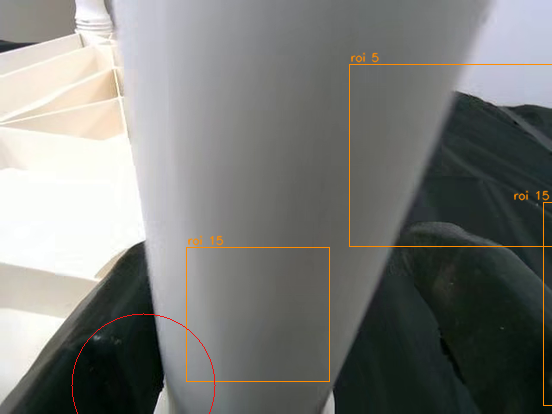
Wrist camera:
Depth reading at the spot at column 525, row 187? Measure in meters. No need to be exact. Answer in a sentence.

Looking through the camera, the spot at column 525, row 187 is about 0.33 m away.

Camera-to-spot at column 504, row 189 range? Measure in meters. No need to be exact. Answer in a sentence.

The spot at column 504, row 189 sits 0.32 m from the camera.

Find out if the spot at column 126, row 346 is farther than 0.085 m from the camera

No.

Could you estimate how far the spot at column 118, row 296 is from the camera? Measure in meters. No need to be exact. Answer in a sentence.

The distance from the camera to the spot at column 118, row 296 is 0.06 m.

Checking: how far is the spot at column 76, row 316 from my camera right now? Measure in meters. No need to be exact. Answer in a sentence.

The depth at the spot at column 76, row 316 is 0.06 m.

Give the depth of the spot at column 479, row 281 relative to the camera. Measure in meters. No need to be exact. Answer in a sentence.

The camera is separated from the spot at column 479, row 281 by 0.07 m.

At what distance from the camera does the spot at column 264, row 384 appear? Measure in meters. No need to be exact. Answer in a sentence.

In camera coordinates, the spot at column 264, row 384 has a depth of 0.06 m.

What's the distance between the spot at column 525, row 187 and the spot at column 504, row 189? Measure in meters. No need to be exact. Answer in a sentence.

The distance separating the spot at column 525, row 187 and the spot at column 504, row 189 is roughly 0.03 m.

